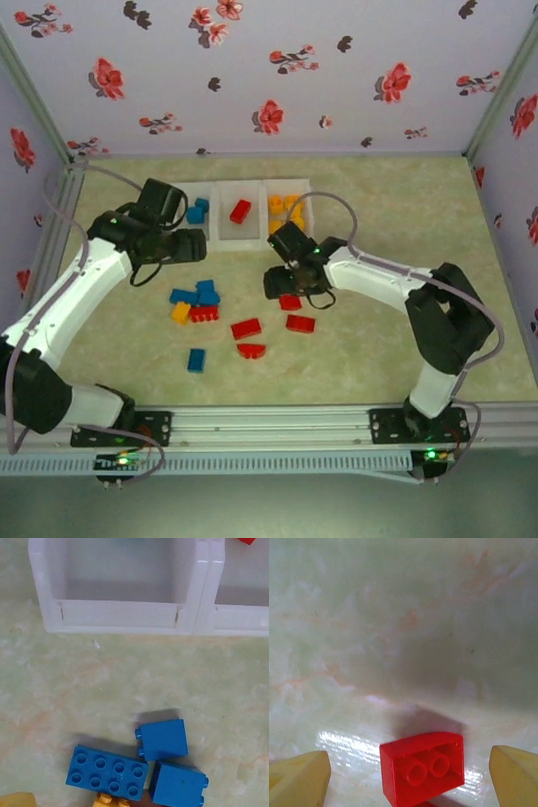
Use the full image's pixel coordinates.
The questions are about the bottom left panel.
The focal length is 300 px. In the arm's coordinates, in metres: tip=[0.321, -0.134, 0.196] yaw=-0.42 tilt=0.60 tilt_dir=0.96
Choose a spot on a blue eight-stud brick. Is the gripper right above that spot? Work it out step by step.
Blue eight-stud brick: pixel (105, 772)
Spot straight below the gripper: (128, 743)
Offset right in the picture ≈ -0.018 m
Offset up in the picture ≈ -0.022 m
Picture right, in the arm's axes = (cos(yaw), sin(yaw)) = (cos(-0.42), sin(-0.42)) = (0.913, -0.408)
Picture up, in the arm's axes = (-sin(yaw), cos(yaw)) = (0.408, 0.913)
Move = offset right × picture right + offset up × picture up = -0.018 × (0.913, -0.408) + (-0.022) × (0.408, 0.913) = (-0.025, -0.013) m
Target = tip + move = (0.321, -0.134) + (-0.025, -0.013) = (0.296, -0.147) m
Distance to move = √((-0.025)² + (-0.013)²) = 0.028 m
Lined up (within 0.02 m)? 0.028 ≥ 0.02, so no
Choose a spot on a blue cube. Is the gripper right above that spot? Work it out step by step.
Blue cube: pixel (161, 740)
Spot straight below the gripper: (128, 743)
Offset right in the picture ≈ 0.028 m
Offset up in the picture ≈ 0.004 m
Picture right, in the arm's axes = (cos(yaw), sin(yaw)) = (cos(-0.42), sin(-0.42)) = (0.913, -0.408)
Picture up, in the arm's axes = (-sin(yaw), cos(yaw)) = (0.408, 0.913)
Move = offset right × picture right + offset up × picture up = 0.028 × (0.913, -0.408) + 0.004 × (0.408, 0.913) = (0.027, -0.008) m
Target = tip + move = (0.321, -0.134) + (0.027, -0.008) = (0.348, -0.142) m
Distance to move = √(0.027² + (-0.008)²) = 0.028 m
Lined up (within 0.02 m)? 0.028 ≥ 0.02, so no
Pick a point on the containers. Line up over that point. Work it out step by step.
Containers: pixel (120, 614)
Spot straight below the gripper: (128, 743)
Offset right in the picture ≈ -0.010 m
Offset up in the picture ≈ 0.104 m
Picture right, in the arm's axes = (cos(yaw), sin(yaw)) = (cos(-0.42), sin(-0.42)) = (0.913, -0.408)
Picture up, in the arm's axes = (-sin(yaw), cos(yaw)) = (0.408, 0.913)
Move = offset right × picture right + offset up × picture up = -0.010 × (0.913, -0.408) + 0.104 × (0.408, 0.913) = (0.033, 0.099) m
Target = tip + move = (0.321, -0.134) + (0.033, 0.099) = (0.354, -0.035) m
Distance to move = √(0.033² + 0.099²) = 0.104 m
Already lined up (within 0.02 m)? 0.104 ≥ 0.02, so no
